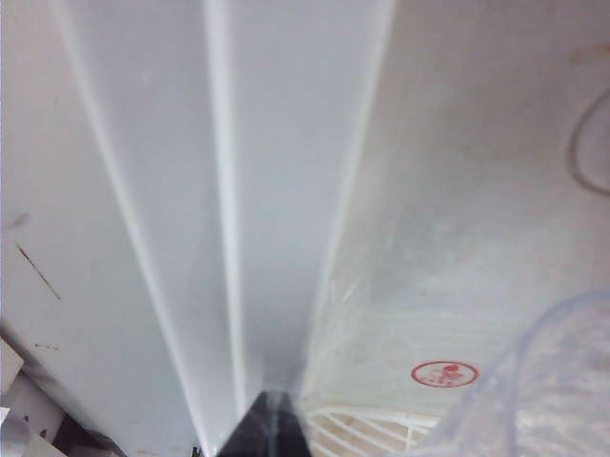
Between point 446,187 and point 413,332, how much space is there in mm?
74

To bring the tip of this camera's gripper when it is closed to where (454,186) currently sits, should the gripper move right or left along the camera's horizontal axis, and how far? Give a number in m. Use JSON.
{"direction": "right", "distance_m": 0.040}

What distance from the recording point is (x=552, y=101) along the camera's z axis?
0.078m

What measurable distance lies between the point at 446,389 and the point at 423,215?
0.112 metres

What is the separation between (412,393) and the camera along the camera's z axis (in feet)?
0.622

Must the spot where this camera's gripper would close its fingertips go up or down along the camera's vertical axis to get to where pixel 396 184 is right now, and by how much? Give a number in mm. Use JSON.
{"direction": "up", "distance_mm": 48}

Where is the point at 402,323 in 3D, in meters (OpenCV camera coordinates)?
(0.031, 0.032, 0.149)

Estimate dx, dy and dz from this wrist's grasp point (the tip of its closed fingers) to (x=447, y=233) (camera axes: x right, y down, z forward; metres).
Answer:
(0.042, -0.037, 0.012)

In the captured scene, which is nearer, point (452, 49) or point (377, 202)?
point (452, 49)

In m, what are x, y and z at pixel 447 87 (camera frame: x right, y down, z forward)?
(0.024, -0.026, 0.078)

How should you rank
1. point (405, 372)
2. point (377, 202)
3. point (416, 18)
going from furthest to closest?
1. point (405, 372)
2. point (377, 202)
3. point (416, 18)

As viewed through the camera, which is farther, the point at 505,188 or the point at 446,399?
the point at 446,399

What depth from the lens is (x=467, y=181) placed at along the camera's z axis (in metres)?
0.093

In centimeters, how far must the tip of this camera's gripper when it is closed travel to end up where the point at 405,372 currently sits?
9.6

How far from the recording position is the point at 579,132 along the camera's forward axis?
0.084 m

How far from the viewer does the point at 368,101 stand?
0.084 m

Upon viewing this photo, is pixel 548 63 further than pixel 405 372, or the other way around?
pixel 405 372

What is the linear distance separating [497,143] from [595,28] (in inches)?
0.95

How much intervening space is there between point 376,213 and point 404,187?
1.1cm

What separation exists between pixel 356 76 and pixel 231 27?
0.024 metres

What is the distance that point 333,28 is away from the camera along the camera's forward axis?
0.074 meters

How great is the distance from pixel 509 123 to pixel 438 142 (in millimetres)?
13

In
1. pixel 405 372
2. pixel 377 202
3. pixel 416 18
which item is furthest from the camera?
pixel 405 372

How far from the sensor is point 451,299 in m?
0.133

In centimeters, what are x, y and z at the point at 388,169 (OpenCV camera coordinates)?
(1.6, -1.3, 9.4)

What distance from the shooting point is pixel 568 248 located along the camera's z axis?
11.2cm

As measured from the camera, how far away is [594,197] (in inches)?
3.88
